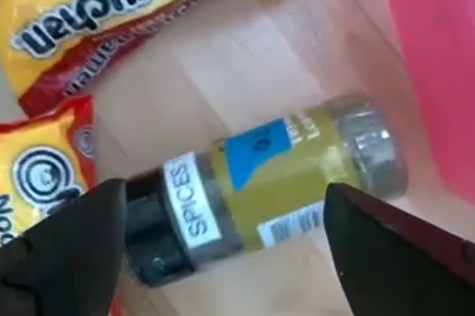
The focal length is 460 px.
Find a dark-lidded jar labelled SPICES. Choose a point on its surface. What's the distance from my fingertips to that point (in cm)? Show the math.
Where the fingertips would meet: at (228, 200), depth ≈ 10.9 cm
Dark-lidded jar labelled SPICES: at (230, 199), depth ≈ 16.2 cm
Ahead = object depth - fingertip depth = 16.2 - 10.9 = 5.3 cm
Right of the fingertips ≈ 0.6 cm
Down from the fingertips ≈ 0.9 cm
Straight-line distance = √(ahead² + right² + down²) = √(5.3² + 0.6² + 0.9²) = 5.4 cm
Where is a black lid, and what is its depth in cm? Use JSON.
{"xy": [162, 265], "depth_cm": 16.9}
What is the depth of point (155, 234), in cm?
16.5
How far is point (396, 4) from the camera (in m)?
0.197
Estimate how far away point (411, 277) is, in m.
0.072
